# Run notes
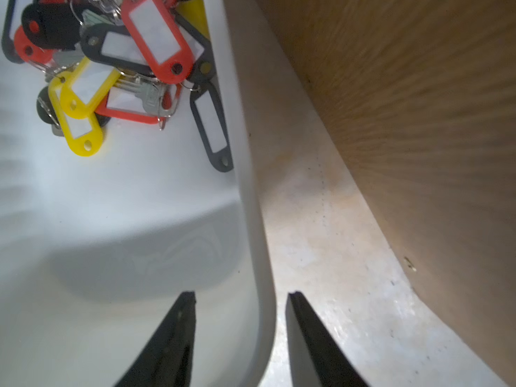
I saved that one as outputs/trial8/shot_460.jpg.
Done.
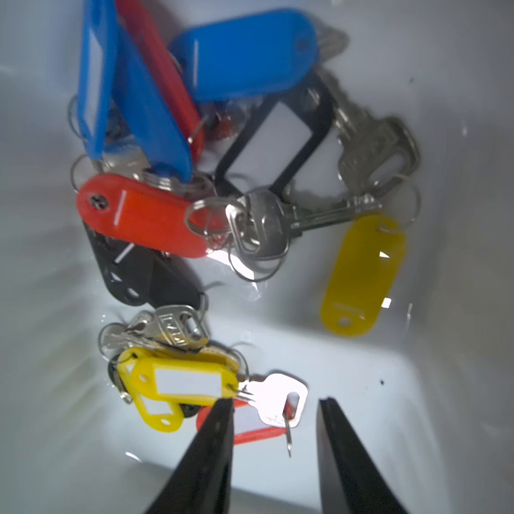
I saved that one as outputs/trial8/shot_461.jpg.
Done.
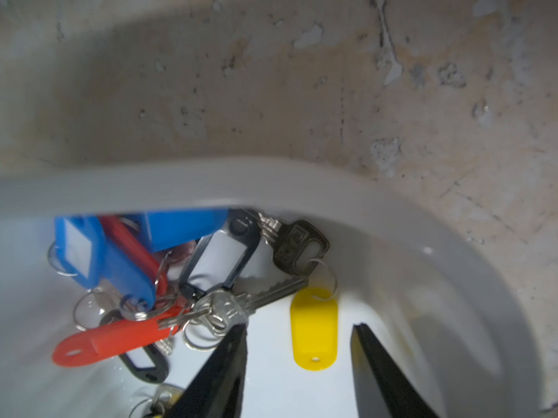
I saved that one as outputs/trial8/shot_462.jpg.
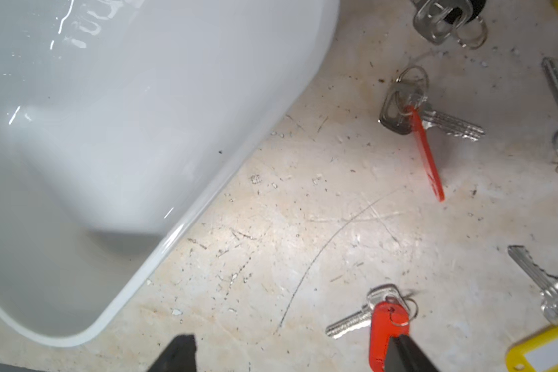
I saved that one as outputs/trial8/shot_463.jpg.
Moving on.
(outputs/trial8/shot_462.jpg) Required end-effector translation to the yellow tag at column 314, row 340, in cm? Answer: right 1.1, down 1.4, forward 0.9
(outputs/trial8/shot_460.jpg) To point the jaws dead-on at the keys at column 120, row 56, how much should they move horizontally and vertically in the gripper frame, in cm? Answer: left 5.9, up 8.3
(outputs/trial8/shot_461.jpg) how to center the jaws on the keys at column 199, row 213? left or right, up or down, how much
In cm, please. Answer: left 2.3, up 5.4
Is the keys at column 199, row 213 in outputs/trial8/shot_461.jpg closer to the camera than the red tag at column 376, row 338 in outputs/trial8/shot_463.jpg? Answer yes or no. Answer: Yes
